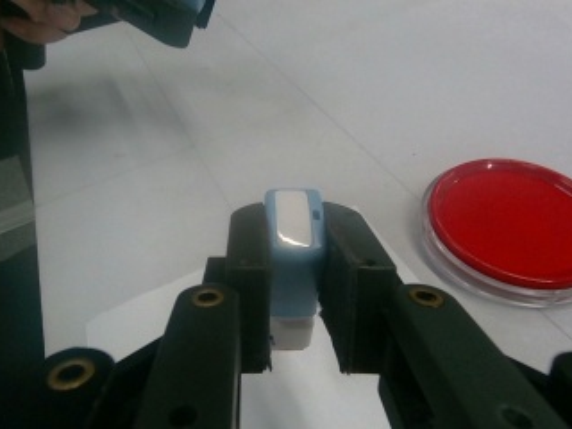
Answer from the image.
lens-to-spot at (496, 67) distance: 29.7 cm
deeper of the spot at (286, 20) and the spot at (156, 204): the spot at (286, 20)
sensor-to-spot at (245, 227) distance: 8.1 cm
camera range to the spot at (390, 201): 21.7 cm
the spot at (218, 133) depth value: 26.8 cm
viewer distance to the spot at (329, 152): 24.6 cm
